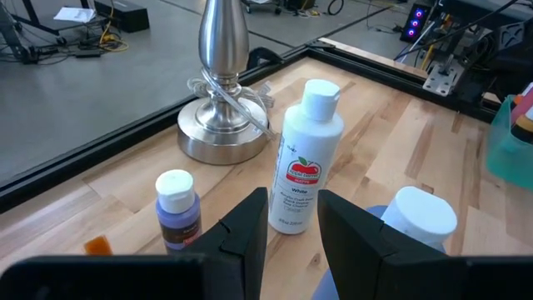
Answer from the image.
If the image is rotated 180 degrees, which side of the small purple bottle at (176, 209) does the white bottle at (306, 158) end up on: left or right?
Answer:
Left
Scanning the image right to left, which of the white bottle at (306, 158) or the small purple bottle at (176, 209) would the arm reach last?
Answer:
The small purple bottle
